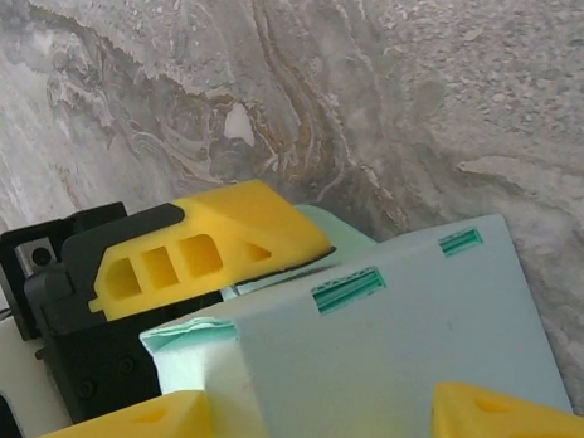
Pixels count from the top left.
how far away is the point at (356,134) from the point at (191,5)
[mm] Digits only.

114

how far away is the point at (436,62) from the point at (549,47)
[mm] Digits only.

34

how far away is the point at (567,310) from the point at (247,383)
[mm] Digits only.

104

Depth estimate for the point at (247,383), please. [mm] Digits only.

82

